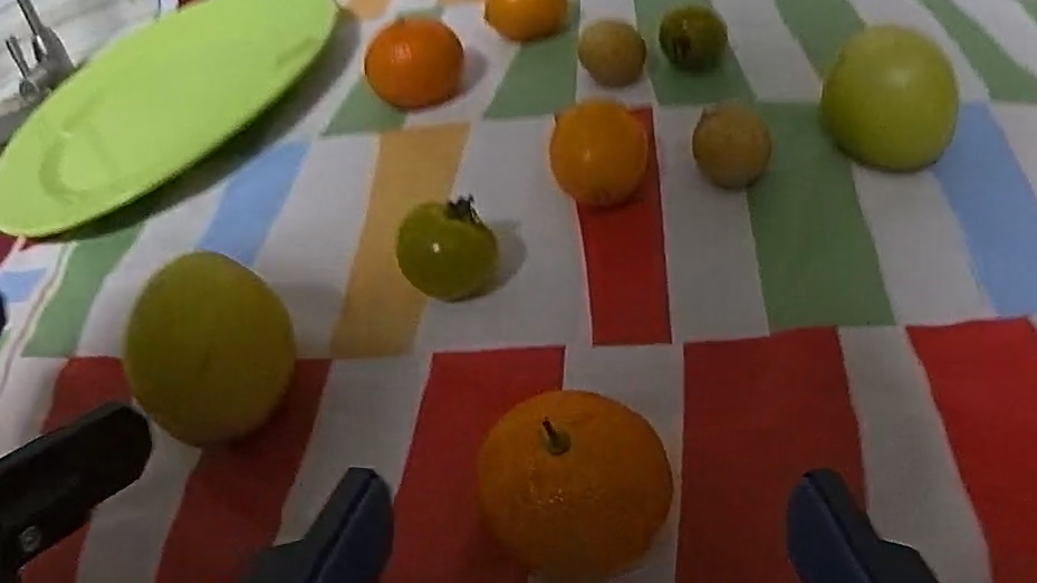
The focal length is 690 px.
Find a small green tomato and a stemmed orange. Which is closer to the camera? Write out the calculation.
Small green tomato: at (449, 250), depth: about 18.8 cm
Stemmed orange: at (575, 487), depth: about 12.4 cm
Comparison: 12.4 < 18.8
Closer to the camera: stemmed orange
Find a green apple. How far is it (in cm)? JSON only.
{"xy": [892, 95], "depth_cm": 19.8}
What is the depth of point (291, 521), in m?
0.157
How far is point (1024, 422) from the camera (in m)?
0.152
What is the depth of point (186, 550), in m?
0.152
